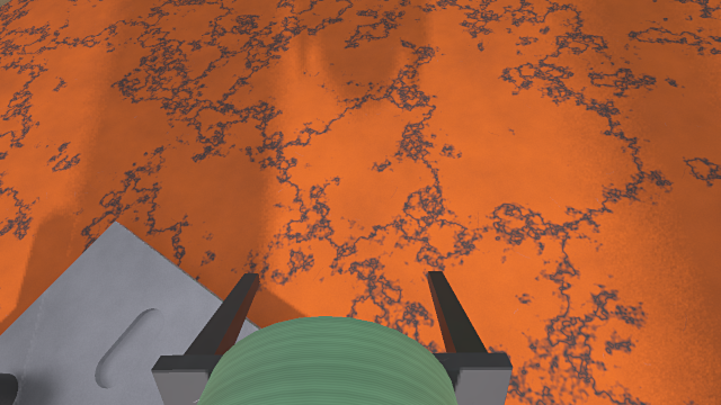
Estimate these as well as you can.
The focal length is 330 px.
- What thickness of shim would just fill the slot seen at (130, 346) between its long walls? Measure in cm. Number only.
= 2.1
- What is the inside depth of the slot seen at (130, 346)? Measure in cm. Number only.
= 0.4
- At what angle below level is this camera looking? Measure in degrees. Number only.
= 60
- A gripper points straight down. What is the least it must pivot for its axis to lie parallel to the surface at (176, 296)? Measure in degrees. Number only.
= 90
